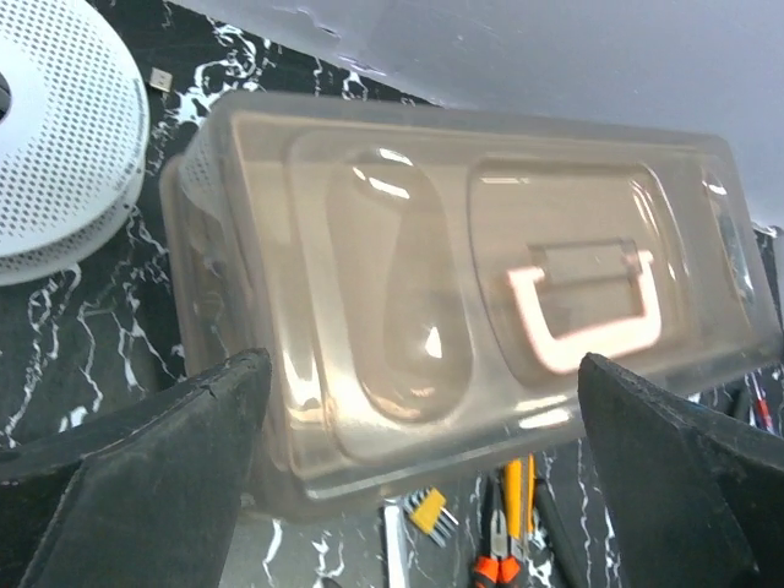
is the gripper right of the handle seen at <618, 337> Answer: Nope
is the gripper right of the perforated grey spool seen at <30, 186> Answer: Yep
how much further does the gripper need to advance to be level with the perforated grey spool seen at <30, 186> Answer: Approximately 163 mm
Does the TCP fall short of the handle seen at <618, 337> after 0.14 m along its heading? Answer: Nope
